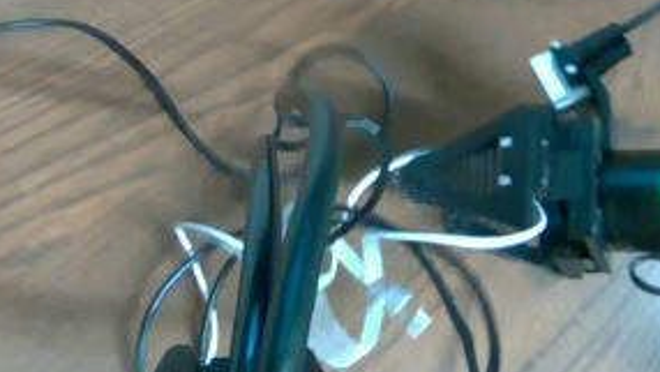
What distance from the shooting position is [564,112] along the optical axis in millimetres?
447

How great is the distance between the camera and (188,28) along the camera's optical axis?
1.642ft

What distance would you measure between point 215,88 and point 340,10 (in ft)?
0.428

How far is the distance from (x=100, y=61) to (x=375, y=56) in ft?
0.672

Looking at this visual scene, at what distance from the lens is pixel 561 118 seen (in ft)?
1.346

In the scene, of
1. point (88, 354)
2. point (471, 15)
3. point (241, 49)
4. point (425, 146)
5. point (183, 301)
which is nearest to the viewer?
point (88, 354)

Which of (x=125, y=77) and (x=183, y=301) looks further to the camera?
(x=125, y=77)

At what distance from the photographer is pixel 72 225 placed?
0.417 metres

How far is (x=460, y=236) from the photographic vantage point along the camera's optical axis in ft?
1.536

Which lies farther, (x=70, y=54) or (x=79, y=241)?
(x=70, y=54)

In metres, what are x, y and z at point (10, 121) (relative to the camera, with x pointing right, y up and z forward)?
(-0.189, 0.038, 0.423)

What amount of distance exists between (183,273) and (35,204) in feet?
0.306

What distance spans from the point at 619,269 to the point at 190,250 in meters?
0.320

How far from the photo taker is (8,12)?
0.448m

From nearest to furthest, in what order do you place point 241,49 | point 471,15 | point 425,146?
point 241,49
point 425,146
point 471,15

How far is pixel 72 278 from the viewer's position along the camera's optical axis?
16.00 inches

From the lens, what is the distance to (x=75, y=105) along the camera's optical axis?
444 millimetres

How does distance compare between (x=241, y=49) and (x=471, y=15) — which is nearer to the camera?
(x=241, y=49)

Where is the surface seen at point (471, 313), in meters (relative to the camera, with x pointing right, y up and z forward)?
(0.090, -0.081, 0.508)

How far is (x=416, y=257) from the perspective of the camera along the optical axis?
0.507 metres

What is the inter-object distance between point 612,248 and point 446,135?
0.168 metres

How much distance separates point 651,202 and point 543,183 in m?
0.055

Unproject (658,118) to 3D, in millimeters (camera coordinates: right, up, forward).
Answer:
(273, 58, 661)
